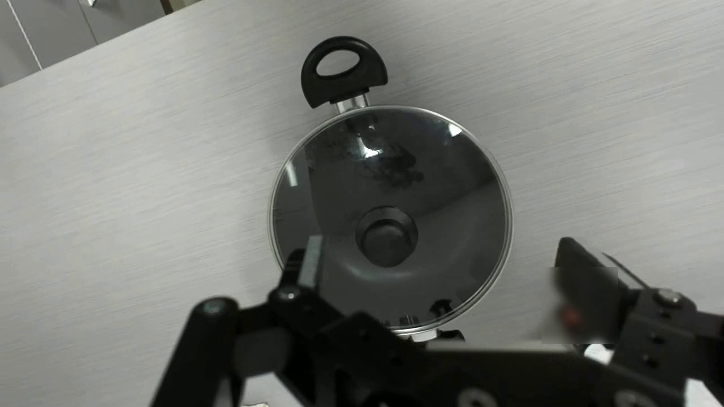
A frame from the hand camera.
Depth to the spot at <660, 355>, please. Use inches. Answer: About 3.4 in.
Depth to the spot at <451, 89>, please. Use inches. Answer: About 19.4 in.
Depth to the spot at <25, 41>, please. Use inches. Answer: About 31.2 in.
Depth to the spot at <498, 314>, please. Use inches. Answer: About 22.3 in.
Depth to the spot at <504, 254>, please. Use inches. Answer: About 16.3 in.
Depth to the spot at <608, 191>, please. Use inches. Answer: About 19.9 in.
